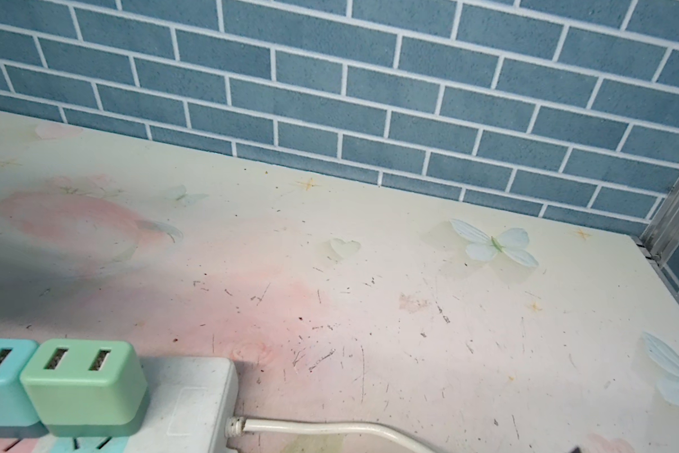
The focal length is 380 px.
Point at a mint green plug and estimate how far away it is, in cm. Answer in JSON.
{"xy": [84, 383], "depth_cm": 17.4}
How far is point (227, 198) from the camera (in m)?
0.449
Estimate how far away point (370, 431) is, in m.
0.260
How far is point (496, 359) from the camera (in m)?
0.335
